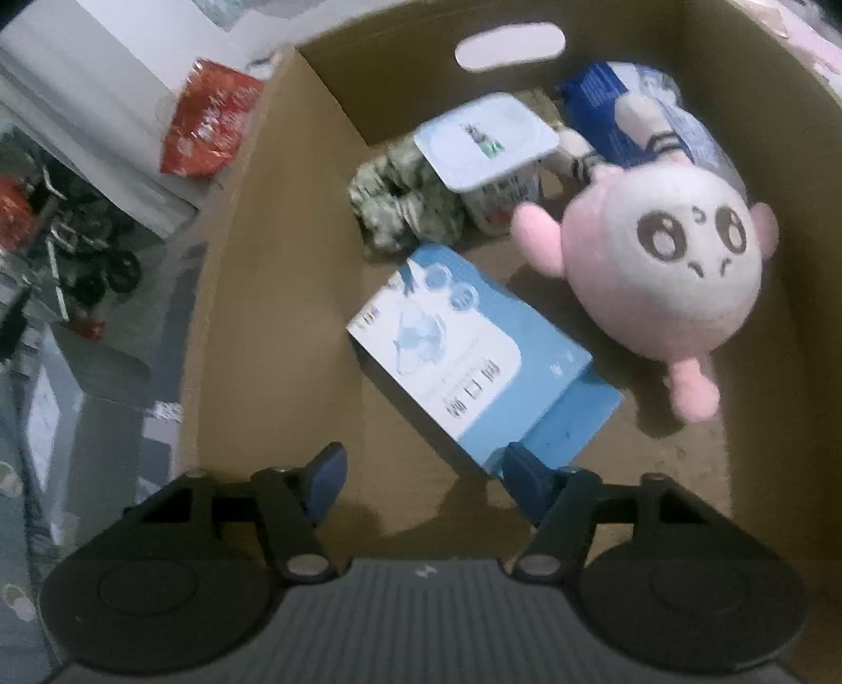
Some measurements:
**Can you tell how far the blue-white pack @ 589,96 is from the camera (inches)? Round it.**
7 in.

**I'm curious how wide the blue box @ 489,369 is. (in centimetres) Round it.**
7 cm.

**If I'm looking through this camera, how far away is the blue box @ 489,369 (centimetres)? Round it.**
17 cm.

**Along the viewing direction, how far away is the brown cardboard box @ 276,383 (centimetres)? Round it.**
15 cm.

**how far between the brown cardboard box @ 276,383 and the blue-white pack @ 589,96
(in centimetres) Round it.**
23 cm.

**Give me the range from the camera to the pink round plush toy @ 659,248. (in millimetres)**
117 mm.

